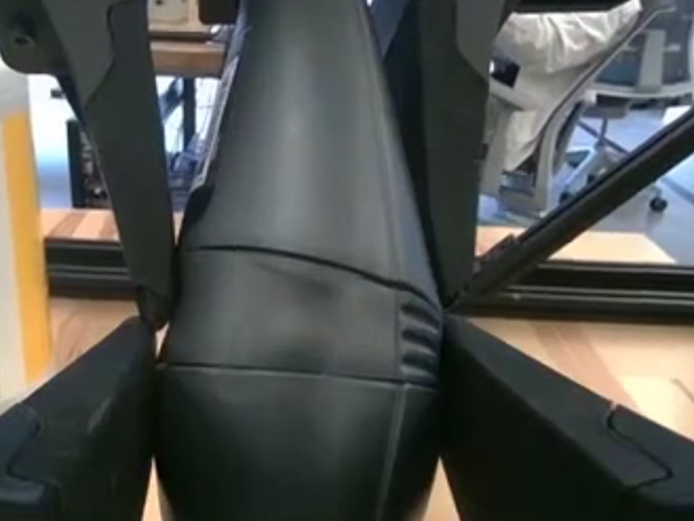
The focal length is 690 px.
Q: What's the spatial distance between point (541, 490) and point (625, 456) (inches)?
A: My estimate is 0.4 inches.
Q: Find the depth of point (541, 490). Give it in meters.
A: It's about 0.076 meters away.
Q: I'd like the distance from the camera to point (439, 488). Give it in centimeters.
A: Around 39.2 centimeters.
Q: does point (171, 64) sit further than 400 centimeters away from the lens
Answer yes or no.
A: No.
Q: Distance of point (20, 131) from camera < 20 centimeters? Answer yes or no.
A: No.
